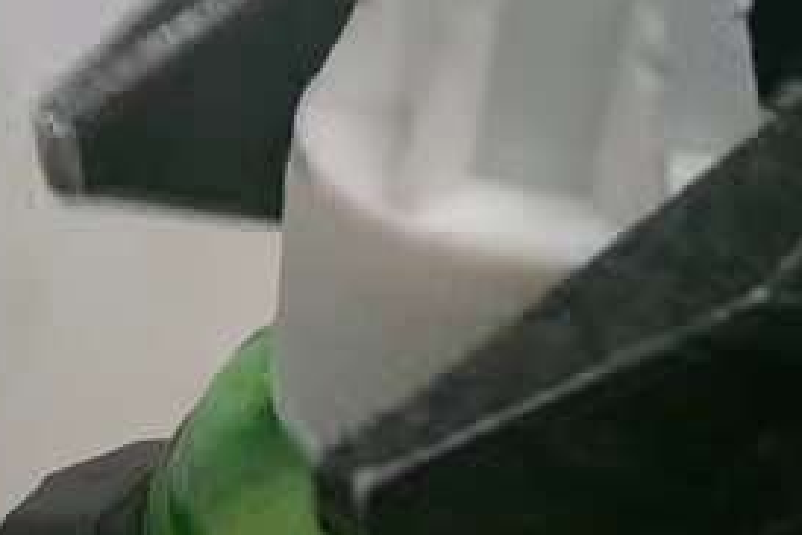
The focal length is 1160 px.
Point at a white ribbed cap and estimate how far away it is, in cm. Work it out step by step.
Pixel: (542, 66)
Endpoints: (338, 46), (754, 76)
Size in the image = √((754 - 338)² + (76 - 46)²) = 417 px
Real size ≈ 2.3 cm
Distance = focal length × real size / size in the image = 1160 × 2.3 / 417 = 6.4 cm
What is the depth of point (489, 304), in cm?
6.1
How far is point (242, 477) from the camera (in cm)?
6.9
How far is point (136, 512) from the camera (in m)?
0.08
